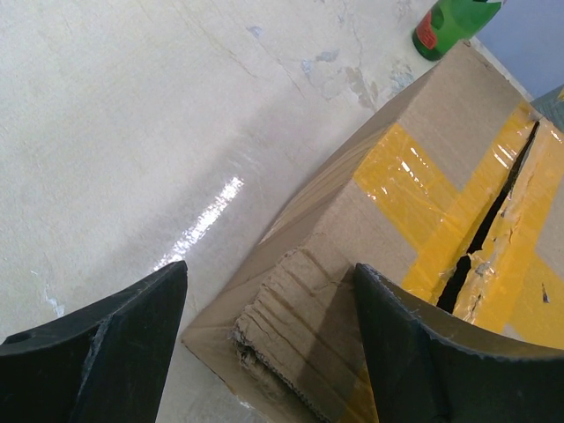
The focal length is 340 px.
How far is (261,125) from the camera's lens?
357 mm

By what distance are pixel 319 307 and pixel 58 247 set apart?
223 mm

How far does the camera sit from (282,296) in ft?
0.411

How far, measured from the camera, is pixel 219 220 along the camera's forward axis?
0.311m

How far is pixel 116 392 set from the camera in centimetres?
8.6

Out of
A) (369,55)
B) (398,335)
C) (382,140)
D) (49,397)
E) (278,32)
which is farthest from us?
(369,55)

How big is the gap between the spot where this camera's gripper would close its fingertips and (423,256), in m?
0.072

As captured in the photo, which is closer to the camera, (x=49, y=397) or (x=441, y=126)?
(x=49, y=397)

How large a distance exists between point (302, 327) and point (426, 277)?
0.221 ft

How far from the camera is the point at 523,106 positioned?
0.230 m

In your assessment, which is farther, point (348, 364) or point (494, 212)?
point (494, 212)

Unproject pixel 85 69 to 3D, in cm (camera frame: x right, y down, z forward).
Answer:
(-17.9, -12.8, 30.0)

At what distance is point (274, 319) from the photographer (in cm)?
12.1

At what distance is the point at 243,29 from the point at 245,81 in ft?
0.225

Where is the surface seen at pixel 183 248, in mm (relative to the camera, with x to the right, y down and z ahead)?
(-88, 29, 292)

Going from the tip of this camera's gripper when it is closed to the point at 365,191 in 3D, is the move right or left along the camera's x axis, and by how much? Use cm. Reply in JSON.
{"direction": "right", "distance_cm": 4.3}

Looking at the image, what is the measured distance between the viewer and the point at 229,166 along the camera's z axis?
33.0 centimetres

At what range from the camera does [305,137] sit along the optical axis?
375 mm

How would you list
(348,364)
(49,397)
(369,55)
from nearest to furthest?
(49,397)
(348,364)
(369,55)

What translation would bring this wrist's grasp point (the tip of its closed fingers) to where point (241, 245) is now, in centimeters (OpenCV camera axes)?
(-3.3, 0.4, 16.5)

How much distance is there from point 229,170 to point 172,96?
0.293 ft

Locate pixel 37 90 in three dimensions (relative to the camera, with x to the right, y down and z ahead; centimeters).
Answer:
(-20.6, -10.2, 28.0)

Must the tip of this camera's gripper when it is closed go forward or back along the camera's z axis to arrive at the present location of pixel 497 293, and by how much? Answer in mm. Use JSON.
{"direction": "forward", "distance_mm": 22}

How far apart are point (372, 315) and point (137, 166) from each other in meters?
0.250

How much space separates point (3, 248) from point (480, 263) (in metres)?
0.308

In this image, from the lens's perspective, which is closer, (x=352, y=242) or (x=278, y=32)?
(x=352, y=242)

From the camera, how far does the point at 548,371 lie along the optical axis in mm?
43
